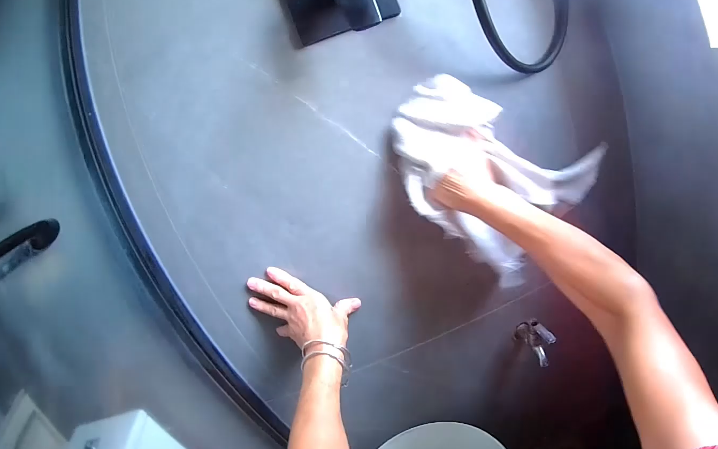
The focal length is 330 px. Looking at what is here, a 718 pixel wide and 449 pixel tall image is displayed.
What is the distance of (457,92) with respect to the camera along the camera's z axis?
1.236 ft

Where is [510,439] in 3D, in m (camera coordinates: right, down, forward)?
(0.333, 0.505, 0.588)

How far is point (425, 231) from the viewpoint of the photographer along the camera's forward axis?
46.1 cm

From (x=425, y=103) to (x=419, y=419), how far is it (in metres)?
0.57

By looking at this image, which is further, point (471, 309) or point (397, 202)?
point (471, 309)

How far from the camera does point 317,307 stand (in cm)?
41.2

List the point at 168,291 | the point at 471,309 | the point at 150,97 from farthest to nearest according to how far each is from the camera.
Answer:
1. the point at 471,309
2. the point at 168,291
3. the point at 150,97

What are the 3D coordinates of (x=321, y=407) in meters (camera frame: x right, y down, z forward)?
(-0.046, 0.190, 0.309)

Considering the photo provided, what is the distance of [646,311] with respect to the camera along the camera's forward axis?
0.19 meters

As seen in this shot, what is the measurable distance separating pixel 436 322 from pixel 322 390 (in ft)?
0.81

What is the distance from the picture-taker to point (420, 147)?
0.38 m

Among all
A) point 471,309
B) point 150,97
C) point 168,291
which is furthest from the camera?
point 471,309

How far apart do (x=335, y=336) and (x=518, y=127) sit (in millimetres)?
373

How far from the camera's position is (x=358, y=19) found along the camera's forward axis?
30.8cm

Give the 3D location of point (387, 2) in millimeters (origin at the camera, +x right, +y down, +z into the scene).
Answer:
(23, -284, 351)

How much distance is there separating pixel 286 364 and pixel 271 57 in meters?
0.46

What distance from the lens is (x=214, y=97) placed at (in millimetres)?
380

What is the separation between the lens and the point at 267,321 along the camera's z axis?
0.48 m

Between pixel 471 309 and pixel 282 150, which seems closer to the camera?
pixel 282 150

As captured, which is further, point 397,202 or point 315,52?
point 397,202

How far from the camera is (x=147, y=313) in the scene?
43.7 centimetres

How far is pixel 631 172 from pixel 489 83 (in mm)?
333

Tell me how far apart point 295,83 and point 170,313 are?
14.71 inches
